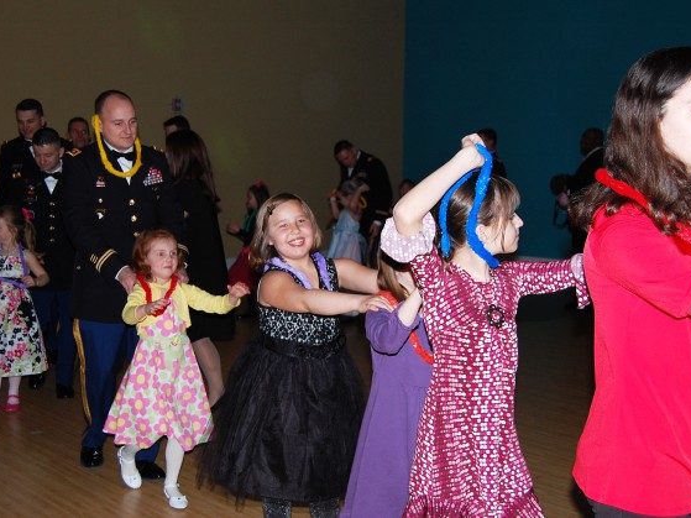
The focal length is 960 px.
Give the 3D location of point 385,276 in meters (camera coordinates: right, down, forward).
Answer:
(0.12, 0.05, 3.00)

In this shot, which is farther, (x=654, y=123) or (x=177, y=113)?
(x=177, y=113)

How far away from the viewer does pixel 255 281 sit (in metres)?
7.60

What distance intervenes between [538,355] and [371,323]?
190 inches

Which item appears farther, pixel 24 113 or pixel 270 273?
pixel 24 113

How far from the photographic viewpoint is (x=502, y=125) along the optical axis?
1341 cm

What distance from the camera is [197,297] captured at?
430cm

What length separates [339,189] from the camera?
9563 mm

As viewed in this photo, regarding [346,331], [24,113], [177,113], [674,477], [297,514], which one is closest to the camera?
[674,477]

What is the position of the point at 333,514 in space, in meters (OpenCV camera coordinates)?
(-0.05, 0.95, 3.55)

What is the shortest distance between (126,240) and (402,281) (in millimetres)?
1936

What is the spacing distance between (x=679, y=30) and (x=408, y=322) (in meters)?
9.90

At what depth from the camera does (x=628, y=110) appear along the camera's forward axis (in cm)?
190

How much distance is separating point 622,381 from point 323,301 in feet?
4.35

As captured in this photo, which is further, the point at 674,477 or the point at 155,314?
the point at 155,314

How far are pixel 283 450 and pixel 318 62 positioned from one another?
35.3 ft

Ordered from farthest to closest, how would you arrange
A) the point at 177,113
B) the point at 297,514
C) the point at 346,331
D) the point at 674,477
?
the point at 177,113
the point at 346,331
the point at 297,514
the point at 674,477

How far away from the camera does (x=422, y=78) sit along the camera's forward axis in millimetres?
14503

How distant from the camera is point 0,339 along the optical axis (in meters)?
5.66

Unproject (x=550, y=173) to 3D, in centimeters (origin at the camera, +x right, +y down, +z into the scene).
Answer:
(275, -114, 1284)

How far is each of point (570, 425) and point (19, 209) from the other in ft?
11.8

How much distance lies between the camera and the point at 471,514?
2497 mm

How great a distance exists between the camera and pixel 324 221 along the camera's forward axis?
45.6ft
